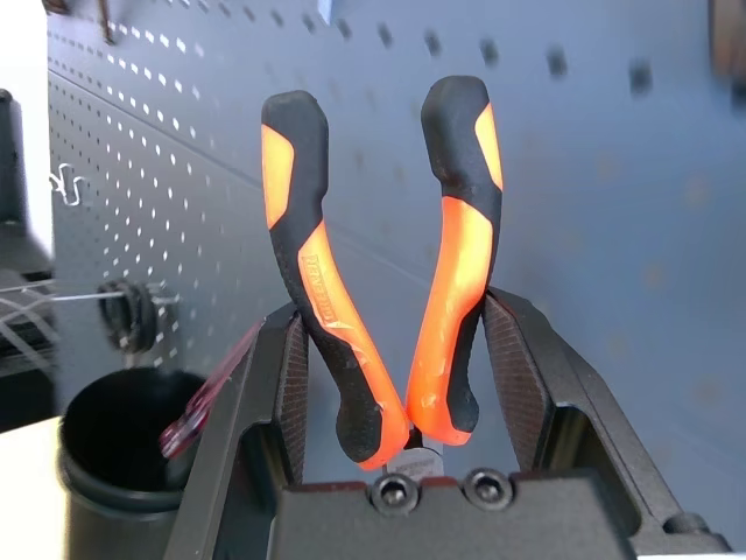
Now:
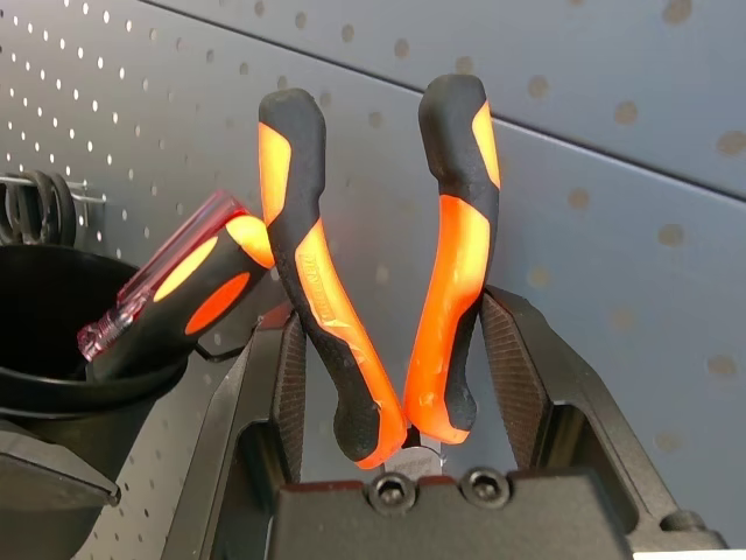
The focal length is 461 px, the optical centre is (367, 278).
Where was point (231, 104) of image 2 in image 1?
[267, 244]
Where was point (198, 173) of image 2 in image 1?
[246, 293]
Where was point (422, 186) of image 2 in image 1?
[408, 337]
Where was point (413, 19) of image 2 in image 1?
[394, 208]
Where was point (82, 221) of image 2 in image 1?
[161, 313]
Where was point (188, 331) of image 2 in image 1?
hidden
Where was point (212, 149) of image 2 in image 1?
[255, 277]
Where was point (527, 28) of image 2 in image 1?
hidden
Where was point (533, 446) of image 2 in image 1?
on the gripper
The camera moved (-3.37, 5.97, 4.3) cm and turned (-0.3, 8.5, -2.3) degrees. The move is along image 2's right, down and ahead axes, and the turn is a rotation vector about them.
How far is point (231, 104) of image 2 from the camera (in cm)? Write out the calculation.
Match in image 1: (267, 244)
Lens distortion: small
Without the rotation = (267, 244) rotated by (0.3, -8.5, 2.3) degrees = (194, 234)
Disparity in y = 234 - 104 = 130 px
Pixels from centre = 234 - 278 = -44 px
Depth = (focal length · move down - pixels from centre · move ahead) / disparity = (461 · 5.97 - (-44) · 4.3) / 130 = (2752.17 - (-189.2)) / 130 = 2941.37 / 130 = 22.6 cm
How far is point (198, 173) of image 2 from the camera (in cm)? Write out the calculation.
Match in image 1: (246, 293)
Lens distortion: small
Without the rotation = (246, 293) rotated by (0.3, -8.5, 2.3) degrees = (169, 285)
Disparity in y = 285 - 173 = 112 px
Pixels from centre = 285 - 278 = 7 px
Depth = (focal length · move down - pixels from centre · move ahead) / disparity = (461 · 5.97 - 7 · 4.3) / 112 = (2752.17 - 30.1) / 112 = 2722.07 / 112 = 24.3 cm
